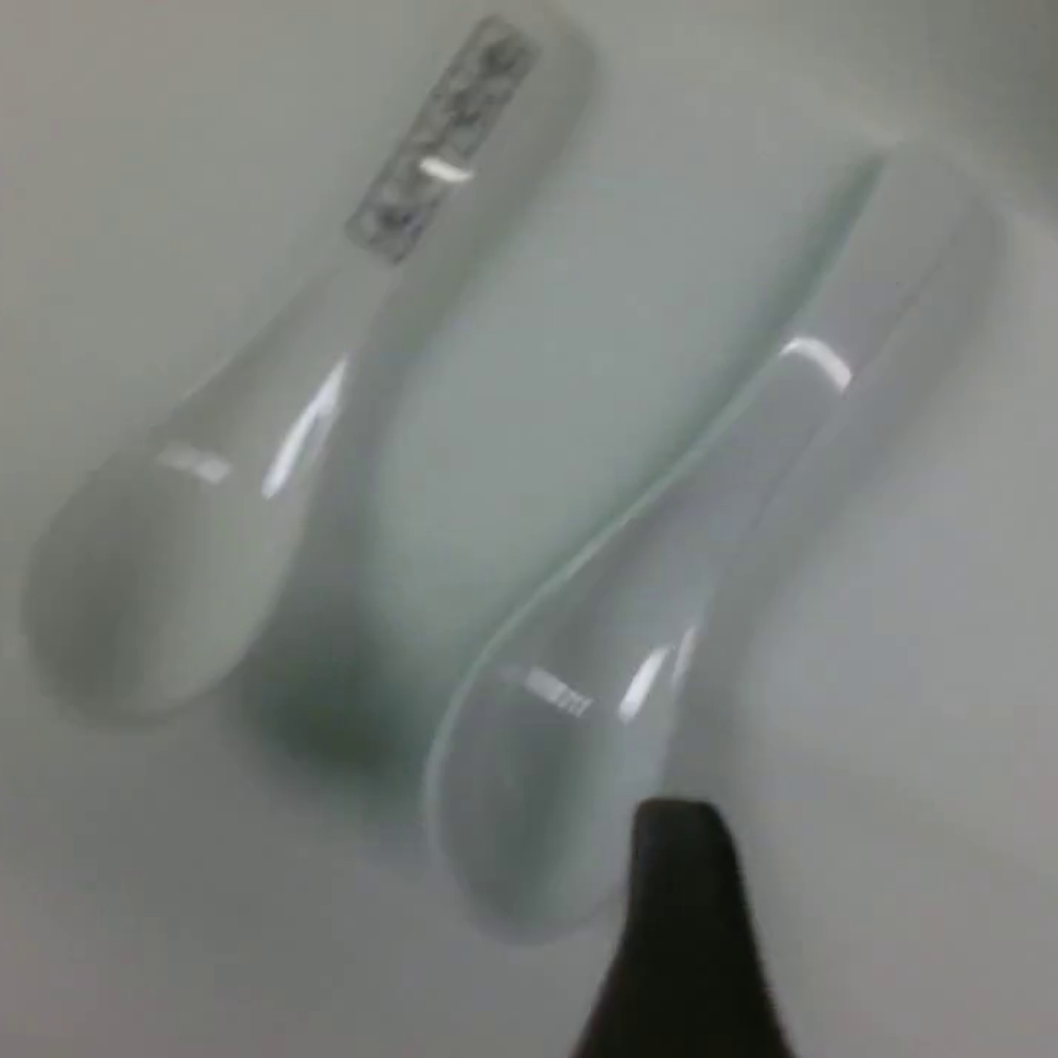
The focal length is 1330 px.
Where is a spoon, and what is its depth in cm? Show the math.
Position in the image: (169, 548)
Edges: (55, 697), (574, 93)
Span in the image = √((574 - 55)² + (697 - 93)²) = 796 px
True span ≈ 14.0 cm
Depth = focal length × true span / span in the image = 1330 × 14.0 / 796 = 23.4 cm
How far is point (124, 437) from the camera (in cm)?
23.0
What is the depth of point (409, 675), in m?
0.238
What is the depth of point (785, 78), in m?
0.246
